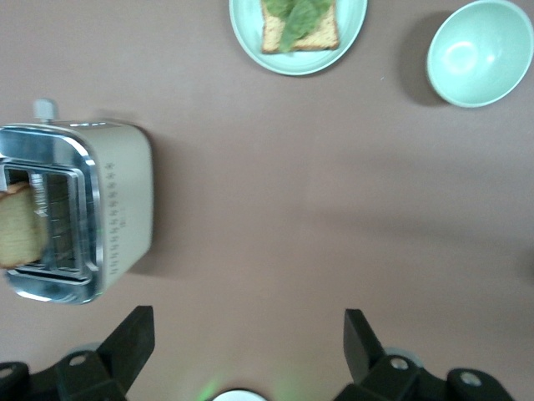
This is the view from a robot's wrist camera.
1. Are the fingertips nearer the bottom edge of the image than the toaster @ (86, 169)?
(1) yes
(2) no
1
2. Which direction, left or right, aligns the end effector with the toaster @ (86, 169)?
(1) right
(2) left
2
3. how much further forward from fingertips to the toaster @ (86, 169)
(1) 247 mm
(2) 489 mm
1
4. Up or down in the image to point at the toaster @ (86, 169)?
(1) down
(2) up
2
